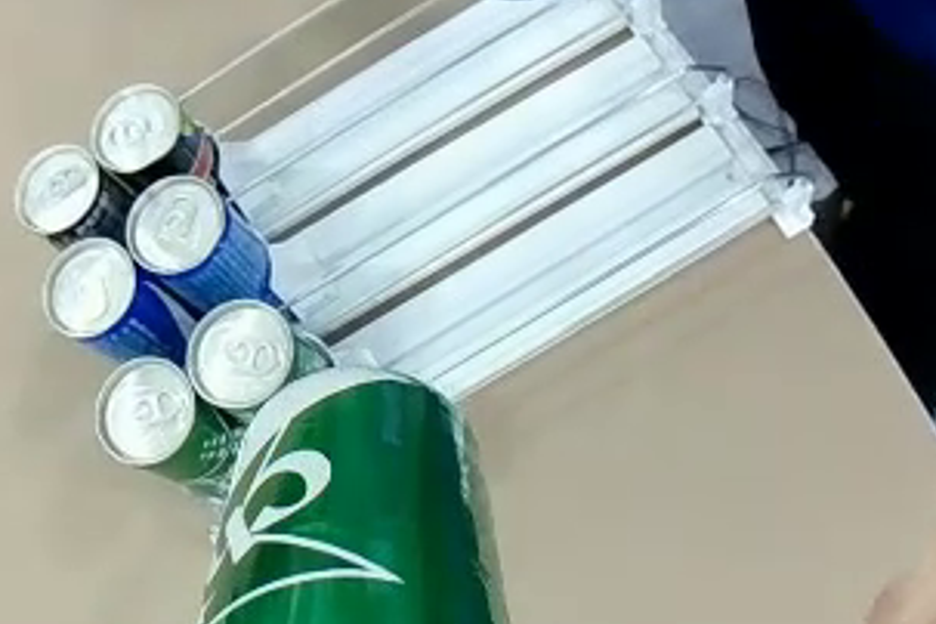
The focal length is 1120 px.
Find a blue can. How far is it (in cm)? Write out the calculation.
Position in the image: (100, 298)
Edges: (80, 342), (149, 280)
Apparent span = √((149 − 80)² + (342 − 280)²) = 93 px
True span ≈ 4.5 cm
Depth = focal length × true span ÷ apparent span = 1120 × 4.5 ÷ 93 = 54.2 cm
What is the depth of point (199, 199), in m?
0.537
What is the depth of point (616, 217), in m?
0.613
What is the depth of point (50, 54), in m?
0.763
